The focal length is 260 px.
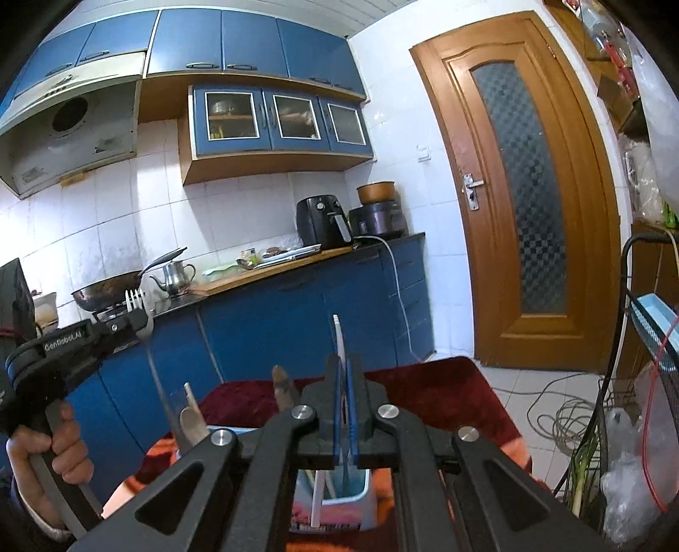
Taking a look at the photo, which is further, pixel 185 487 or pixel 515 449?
pixel 515 449

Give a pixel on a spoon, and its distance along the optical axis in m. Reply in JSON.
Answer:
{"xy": [193, 423], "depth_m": 0.228}

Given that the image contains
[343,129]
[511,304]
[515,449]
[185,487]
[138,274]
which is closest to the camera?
[185,487]

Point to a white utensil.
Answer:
(338,336)

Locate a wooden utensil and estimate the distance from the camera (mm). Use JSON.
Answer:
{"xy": [283, 389], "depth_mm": 215}

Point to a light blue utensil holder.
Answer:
[340, 499]

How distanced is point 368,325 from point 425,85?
4.344ft

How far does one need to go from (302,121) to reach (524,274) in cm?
135.9

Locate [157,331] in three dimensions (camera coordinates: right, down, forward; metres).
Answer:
(-0.527, 0.106, 0.611)

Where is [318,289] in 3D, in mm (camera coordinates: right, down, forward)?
(-85, -19, 991)

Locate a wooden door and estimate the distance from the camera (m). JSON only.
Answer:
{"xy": [522, 191], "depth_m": 0.914}

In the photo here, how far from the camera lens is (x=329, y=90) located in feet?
3.791

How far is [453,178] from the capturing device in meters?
1.146

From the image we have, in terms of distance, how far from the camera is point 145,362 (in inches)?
22.92

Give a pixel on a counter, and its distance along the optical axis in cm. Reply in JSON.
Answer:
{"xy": [272, 272], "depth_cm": 81.6}

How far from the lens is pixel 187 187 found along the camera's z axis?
1059 millimetres

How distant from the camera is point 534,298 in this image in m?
1.026

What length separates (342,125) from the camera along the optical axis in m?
1.303

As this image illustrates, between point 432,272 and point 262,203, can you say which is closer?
point 262,203

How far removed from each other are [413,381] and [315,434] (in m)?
0.396

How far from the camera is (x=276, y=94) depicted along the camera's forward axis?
1007 mm

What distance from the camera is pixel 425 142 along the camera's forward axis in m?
1.226

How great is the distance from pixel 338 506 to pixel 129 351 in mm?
711
